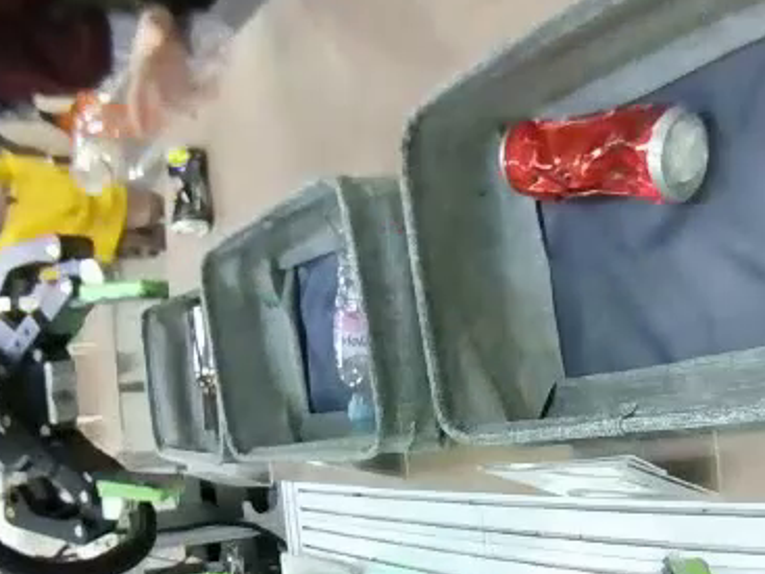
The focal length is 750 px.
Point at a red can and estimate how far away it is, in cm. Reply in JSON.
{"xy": [603, 149], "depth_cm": 40.2}
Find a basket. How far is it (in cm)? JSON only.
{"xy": [465, 318], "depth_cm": 51.2}
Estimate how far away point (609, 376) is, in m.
0.468
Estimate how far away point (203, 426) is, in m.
1.082
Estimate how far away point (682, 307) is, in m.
0.421
